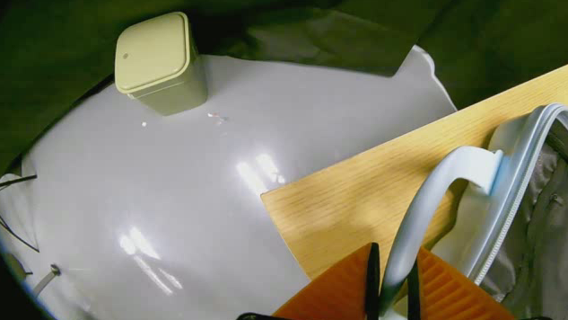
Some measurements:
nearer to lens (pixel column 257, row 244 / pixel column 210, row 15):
pixel column 210, row 15
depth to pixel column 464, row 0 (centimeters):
56.8
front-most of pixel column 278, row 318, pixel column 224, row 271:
pixel column 278, row 318
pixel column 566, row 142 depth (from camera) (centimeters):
13.8
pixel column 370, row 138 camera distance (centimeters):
90.1
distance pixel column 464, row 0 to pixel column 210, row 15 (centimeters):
69.2
